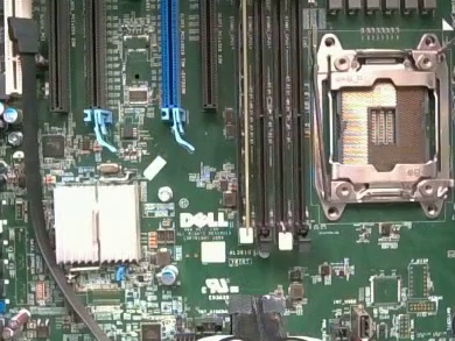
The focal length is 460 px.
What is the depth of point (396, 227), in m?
0.261
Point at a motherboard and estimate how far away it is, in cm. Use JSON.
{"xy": [208, 116], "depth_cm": 25.8}
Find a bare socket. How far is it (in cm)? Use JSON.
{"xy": [380, 125], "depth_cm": 25.7}
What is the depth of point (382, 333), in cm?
26.2
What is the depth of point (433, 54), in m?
0.254
